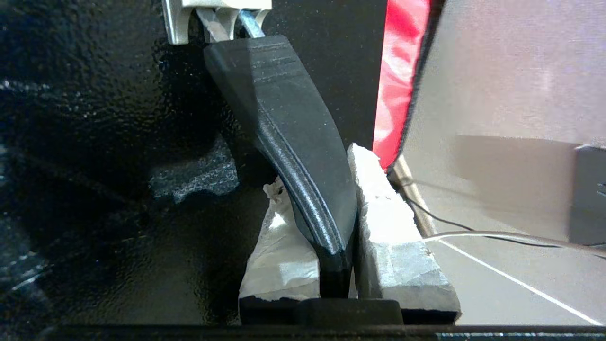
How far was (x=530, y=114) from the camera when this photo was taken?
11.37 inches

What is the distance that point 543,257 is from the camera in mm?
463

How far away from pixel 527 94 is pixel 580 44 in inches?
2.37

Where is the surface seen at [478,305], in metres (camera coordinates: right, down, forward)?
(0.340, 0.260, 0.591)

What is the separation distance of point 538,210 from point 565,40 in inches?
9.44

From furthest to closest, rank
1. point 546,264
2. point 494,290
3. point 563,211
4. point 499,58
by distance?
point 494,290, point 546,264, point 563,211, point 499,58

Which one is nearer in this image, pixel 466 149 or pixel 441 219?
pixel 466 149

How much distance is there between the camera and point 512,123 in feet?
1.016

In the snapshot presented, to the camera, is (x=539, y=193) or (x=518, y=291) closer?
(x=539, y=193)

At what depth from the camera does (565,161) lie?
0.302 meters

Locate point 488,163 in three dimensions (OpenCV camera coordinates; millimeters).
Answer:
(229, -11, 380)

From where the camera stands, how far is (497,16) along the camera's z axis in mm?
242

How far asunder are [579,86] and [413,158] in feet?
0.854

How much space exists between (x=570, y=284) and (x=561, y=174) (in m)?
0.270

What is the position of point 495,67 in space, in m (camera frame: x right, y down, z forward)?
(0.174, -0.095, 0.276)

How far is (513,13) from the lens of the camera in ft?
0.764

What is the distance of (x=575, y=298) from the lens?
49.1 centimetres

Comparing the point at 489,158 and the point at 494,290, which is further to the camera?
the point at 494,290

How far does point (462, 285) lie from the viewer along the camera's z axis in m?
0.631

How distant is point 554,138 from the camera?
0.290m

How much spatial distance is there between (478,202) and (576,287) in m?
0.202

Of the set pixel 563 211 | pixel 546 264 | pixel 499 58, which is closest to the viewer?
pixel 499 58

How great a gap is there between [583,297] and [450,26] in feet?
1.602
